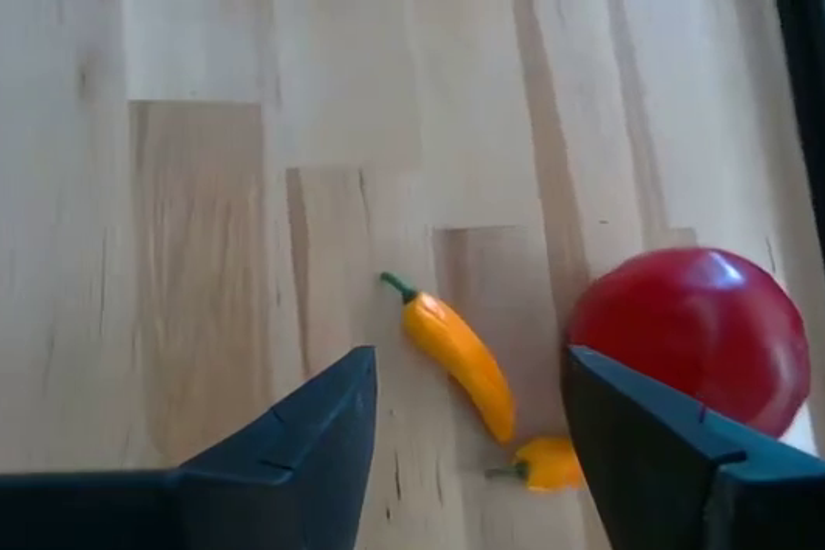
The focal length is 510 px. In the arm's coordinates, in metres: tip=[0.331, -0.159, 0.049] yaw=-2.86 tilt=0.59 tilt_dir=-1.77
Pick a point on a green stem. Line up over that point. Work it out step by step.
Green stem: at (389, 278)
Where the gripper would land: (409, 365)
Offset right in the picture ≈ -0.008 m
Offset up in the picture ≈ 0.027 m
Picture right, in the arm's axes = (cos(yaw), sin(yaw)) = (cos(-2.86), sin(-2.86)) = (-0.961, -0.278)
Picture up, in the arm's axes = (-sin(yaw), cos(yaw)) = (0.278, -0.961)
Move = offset right × picture right + offset up × picture up = -0.008 × (-0.961, -0.278) + 0.027 × (0.278, -0.961) = (0.015, -0.024) m
Target = tip + move = (0.331, -0.159) + (0.015, -0.024) = (0.346, -0.183) m
Distance to move = √(0.015² + (-0.024)²) = 0.028 m
Lined up before the move (within 0.02 m)? 0.028 ≥ 0.02, so no
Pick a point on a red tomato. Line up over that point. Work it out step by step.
Red tomato: at (690, 316)
Where the gripper would land: (409, 365)
Offset right in the picture ≈ 0.067 m
Offset up in the picture ≈ 0.014 m
Picture right, in the arm's axes = (cos(yaw), sin(yaw)) = (cos(-2.86), sin(-2.86)) = (-0.961, -0.278)
Picture up, in the arm's axes = (-sin(yaw), cos(yaw)) = (0.278, -0.961)
Move = offset right × picture right + offset up × picture up = 0.067 × (-0.961, -0.278) + 0.014 × (0.278, -0.961) = (-0.060, -0.032) m
Target = tip + move = (0.331, -0.159) + (-0.060, -0.032) = (0.271, -0.191) m
Distance to move = √((-0.060)² + (-0.032)²) = 0.068 m
Lined up before the move (within 0.02 m)? 0.068 ≥ 0.02, so no
